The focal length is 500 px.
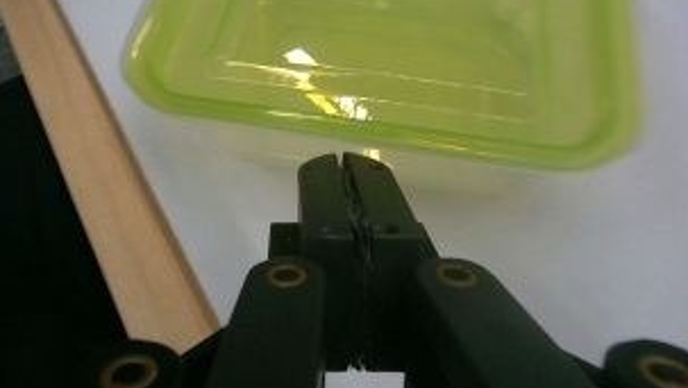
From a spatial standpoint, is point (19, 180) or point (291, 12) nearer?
point (291, 12)

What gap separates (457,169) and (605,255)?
0.186 feet

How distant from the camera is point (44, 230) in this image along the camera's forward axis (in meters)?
0.309

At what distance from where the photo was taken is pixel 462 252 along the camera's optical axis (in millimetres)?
178

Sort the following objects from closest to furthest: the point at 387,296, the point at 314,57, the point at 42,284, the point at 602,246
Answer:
the point at 387,296 → the point at 602,246 → the point at 314,57 → the point at 42,284

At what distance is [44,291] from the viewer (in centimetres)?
29.6

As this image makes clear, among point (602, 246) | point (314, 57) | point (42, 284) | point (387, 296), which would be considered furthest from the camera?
point (42, 284)

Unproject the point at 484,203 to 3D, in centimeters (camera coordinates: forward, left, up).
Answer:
(18.5, -5.1, -0.3)

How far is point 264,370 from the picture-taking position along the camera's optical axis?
5.4 cm

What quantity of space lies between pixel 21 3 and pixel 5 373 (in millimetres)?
201

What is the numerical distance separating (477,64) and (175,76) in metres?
0.129

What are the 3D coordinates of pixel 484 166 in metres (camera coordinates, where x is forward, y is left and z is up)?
(0.191, -0.052, 0.011)

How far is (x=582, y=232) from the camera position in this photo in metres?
0.181

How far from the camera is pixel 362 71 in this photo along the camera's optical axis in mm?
209

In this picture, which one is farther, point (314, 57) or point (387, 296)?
point (314, 57)

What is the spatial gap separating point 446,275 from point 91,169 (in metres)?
0.189

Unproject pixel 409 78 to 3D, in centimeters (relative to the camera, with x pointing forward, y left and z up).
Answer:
(20.7, -2.7, 4.9)

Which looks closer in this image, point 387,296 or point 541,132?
point 387,296

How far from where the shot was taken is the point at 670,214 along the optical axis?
18.4 centimetres

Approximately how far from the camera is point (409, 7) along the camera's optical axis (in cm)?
22.2

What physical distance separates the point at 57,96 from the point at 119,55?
0.138ft

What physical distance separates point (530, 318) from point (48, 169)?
34.8cm

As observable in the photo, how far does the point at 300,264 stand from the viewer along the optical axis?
7.4 cm
